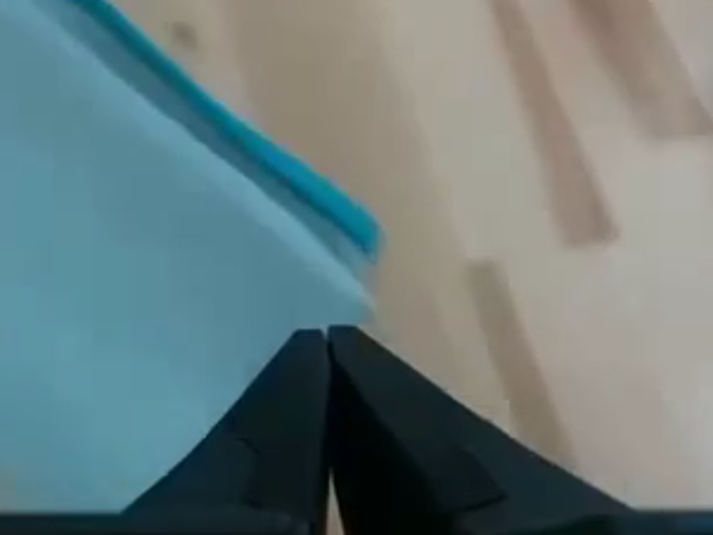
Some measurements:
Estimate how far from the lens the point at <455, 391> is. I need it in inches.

7.0 inches

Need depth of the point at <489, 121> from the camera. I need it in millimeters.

208 millimeters

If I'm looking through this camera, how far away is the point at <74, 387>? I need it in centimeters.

15.2 centimeters

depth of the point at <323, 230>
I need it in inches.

7.2 inches

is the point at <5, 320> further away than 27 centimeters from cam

No

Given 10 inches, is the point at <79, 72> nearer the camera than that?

Yes

